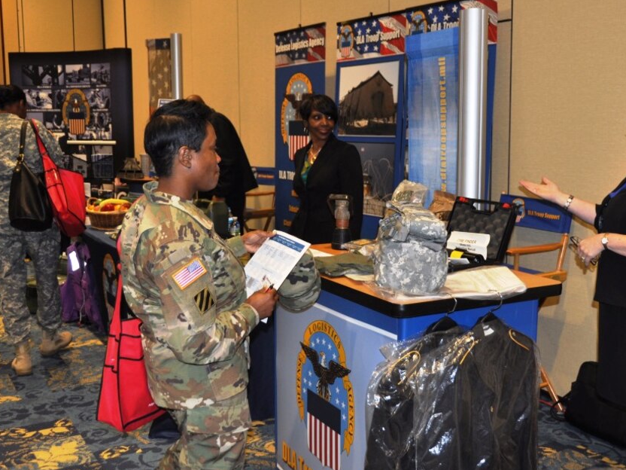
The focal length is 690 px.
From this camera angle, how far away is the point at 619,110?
326 cm

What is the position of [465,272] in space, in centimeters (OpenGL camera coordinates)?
(51, -12, -226)

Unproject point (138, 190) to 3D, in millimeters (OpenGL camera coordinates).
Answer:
(-1687, 426, -6718)

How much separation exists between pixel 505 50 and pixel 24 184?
2.78 meters

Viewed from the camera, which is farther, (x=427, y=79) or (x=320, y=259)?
(x=427, y=79)

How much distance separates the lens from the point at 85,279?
198 inches

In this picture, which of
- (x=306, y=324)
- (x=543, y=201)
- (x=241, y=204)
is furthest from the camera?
(x=241, y=204)

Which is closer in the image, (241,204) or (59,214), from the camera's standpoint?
(59,214)

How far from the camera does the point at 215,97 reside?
289 inches

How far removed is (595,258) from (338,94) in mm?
2984

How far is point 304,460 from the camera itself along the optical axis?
8.11 ft

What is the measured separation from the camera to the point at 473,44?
11.8 feet

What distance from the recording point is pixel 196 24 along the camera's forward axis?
24.9 ft

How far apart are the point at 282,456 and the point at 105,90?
751cm

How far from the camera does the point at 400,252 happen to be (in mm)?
2016

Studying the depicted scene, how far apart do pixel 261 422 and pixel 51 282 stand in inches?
67.2

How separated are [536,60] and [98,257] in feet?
9.77

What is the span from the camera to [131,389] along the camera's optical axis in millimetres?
2200

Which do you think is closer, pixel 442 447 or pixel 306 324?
pixel 442 447

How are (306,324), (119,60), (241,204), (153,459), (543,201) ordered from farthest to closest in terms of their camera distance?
(119,60)
(241,204)
(543,201)
(153,459)
(306,324)

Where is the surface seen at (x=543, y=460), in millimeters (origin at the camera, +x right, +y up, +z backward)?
(1007, -984, -2960)

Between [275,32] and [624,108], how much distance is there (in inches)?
139

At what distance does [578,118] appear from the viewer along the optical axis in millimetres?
3461
